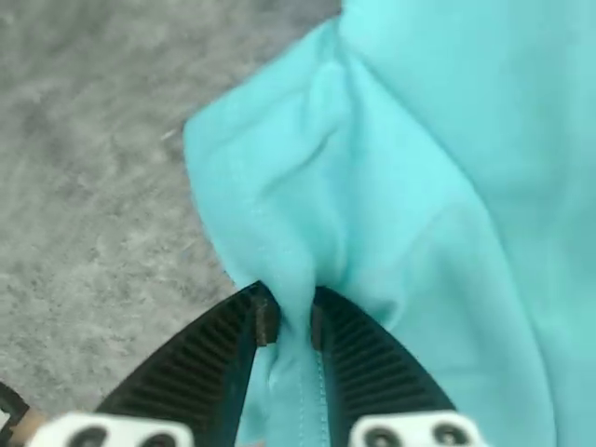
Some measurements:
Would the surface at (431,33) be farther from the viewpoint than the surface at (45,182)? Answer: no
How far does the surface at (502,43) lie from the point of view of this shot? Round it. Don't use digits. Answer: eight centimetres
Distance of the surface at (84,50) relative to the surface at (45,182)? Round it. Don't use digits. Answer: four centimetres
Estimate the true distance between the surface at (308,263) and the surface at (431,33). Round it. Don't use digits. Answer: six centimetres
What is the Euclidean distance between the surface at (457,212) and the surface at (201,120)? Round it. Don't use digits. Answer: six centimetres
